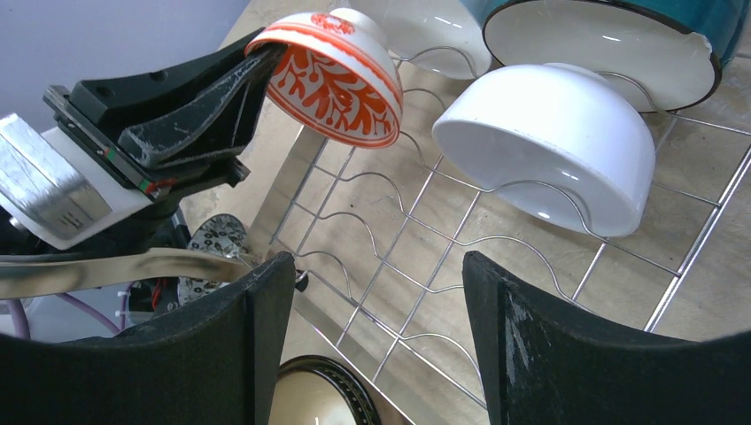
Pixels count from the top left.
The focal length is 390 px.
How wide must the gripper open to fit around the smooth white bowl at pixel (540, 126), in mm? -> Somewhere near 61mm.
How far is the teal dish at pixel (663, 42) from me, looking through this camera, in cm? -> 18.3cm, roughly.
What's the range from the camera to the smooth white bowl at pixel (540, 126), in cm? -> It's about 17.7cm away.
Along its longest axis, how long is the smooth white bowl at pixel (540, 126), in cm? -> It's about 10.4cm long.
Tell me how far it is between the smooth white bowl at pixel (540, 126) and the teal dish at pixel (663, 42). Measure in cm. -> I'd say 7.6cm.
